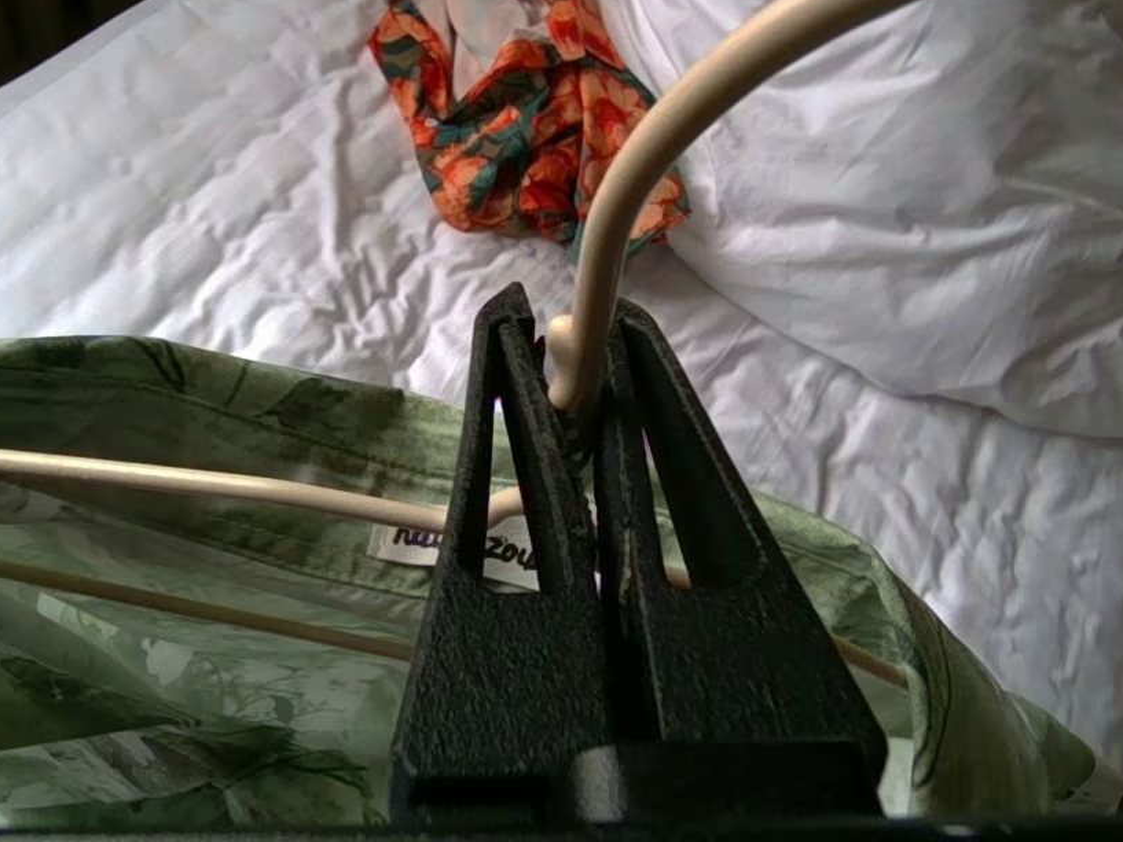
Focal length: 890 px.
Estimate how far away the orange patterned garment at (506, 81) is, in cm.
89.4
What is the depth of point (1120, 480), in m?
0.90
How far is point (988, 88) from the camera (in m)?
0.74
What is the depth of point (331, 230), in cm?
81.3
